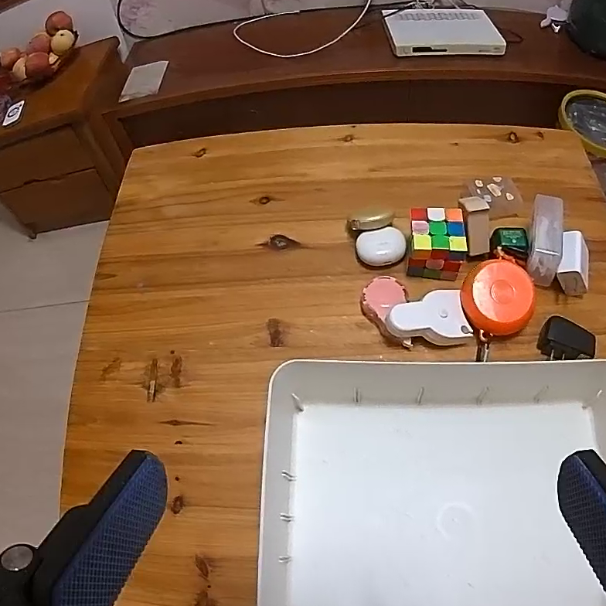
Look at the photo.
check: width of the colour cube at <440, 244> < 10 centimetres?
Yes.
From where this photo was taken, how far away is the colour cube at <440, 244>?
Around 45.0 centimetres.
